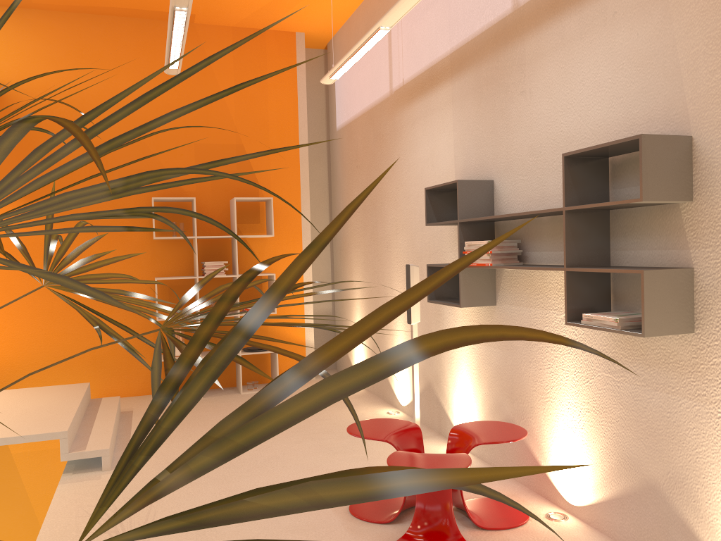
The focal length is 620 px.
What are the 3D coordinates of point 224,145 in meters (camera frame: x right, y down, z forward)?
(-1.44, -1.33, 6.65)

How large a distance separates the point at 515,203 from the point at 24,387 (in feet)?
16.6

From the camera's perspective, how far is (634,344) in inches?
111

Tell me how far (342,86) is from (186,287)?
108 inches

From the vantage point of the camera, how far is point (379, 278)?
5938 mm

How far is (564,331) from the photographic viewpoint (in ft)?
10.8

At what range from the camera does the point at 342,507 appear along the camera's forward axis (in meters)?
3.48

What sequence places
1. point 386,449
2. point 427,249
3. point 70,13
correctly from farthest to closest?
point 70,13
point 427,249
point 386,449

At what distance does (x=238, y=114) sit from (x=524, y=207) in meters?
4.03

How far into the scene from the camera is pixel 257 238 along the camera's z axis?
6.78m

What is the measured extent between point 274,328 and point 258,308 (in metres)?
6.16

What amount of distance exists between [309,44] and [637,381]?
575cm

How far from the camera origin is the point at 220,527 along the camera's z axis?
326 cm

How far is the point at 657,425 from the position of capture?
2.71 m

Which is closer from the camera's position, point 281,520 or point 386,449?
point 281,520

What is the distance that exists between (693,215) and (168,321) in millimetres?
2077

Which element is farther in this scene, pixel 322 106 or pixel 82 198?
pixel 322 106

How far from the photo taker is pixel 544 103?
3394mm

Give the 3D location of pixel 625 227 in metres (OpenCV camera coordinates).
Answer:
(1.21, -0.19, 2.85)

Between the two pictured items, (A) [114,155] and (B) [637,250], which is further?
(A) [114,155]

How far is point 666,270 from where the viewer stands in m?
2.46

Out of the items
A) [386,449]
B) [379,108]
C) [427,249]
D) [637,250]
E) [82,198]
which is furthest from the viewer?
[379,108]

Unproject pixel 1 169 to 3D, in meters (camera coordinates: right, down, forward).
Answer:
(-3.43, -0.97, 5.98)
